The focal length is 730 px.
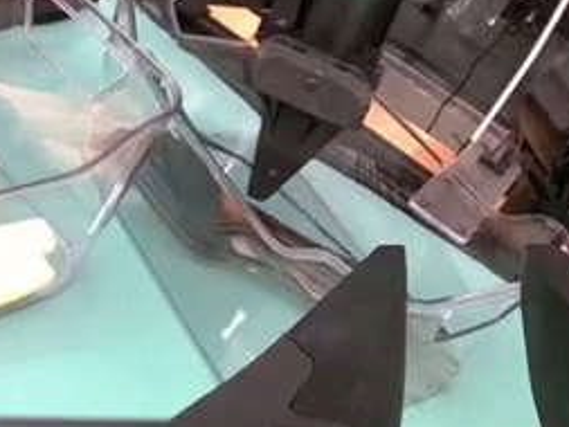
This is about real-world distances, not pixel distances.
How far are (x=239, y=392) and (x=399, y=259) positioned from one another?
0.124ft

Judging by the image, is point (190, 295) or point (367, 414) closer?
point (367, 414)

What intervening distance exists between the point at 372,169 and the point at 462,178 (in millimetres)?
79

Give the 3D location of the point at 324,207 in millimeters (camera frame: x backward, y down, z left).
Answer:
(-489, -4, -28)

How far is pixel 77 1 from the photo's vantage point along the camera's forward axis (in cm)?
34.7

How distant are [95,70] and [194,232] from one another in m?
0.149

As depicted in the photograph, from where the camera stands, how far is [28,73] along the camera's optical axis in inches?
18.16

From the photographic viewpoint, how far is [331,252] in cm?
45.6

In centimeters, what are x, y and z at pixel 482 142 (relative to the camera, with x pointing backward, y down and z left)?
(-61.7, -6.2, -17.3)

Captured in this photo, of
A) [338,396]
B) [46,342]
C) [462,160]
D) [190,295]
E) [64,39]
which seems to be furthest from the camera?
[462,160]

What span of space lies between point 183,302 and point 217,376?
0.045 metres

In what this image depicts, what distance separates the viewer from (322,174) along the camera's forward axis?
0.518 metres

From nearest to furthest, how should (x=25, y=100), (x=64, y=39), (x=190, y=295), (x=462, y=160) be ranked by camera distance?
(x=190, y=295) → (x=25, y=100) → (x=64, y=39) → (x=462, y=160)

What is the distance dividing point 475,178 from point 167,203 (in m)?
0.268

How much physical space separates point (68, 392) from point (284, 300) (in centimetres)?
12.7

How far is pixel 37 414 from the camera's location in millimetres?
306

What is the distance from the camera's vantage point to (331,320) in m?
0.080

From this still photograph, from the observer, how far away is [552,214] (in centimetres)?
48.5

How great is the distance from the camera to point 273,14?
0.347m

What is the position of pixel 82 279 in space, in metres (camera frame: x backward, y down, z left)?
(-0.367, 0.030, 0.094)

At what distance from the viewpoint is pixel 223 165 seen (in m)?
0.480

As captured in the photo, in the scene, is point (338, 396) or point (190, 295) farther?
point (190, 295)

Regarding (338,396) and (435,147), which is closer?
(338,396)
